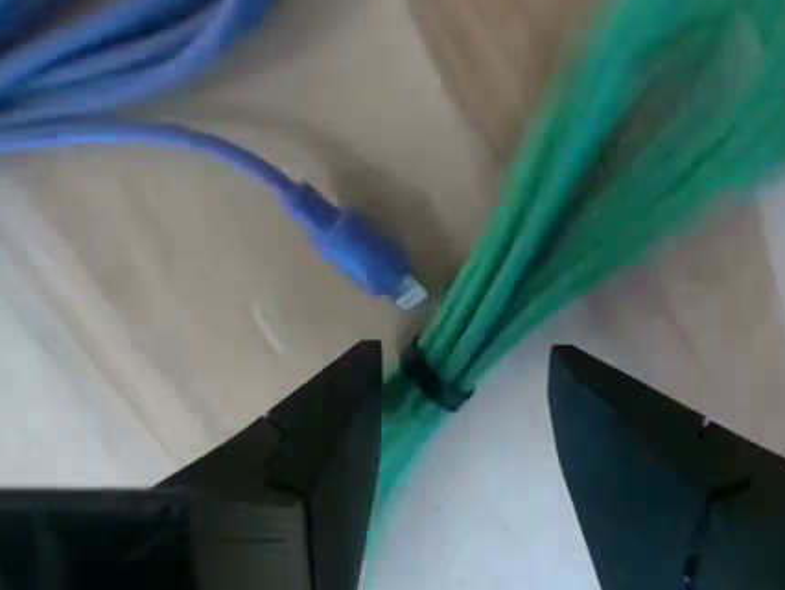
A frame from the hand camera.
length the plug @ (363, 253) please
At its longest, the plug @ (363, 253) measures roughly 0.030 m.
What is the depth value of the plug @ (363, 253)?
The camera is separated from the plug @ (363, 253) by 0.101 m.
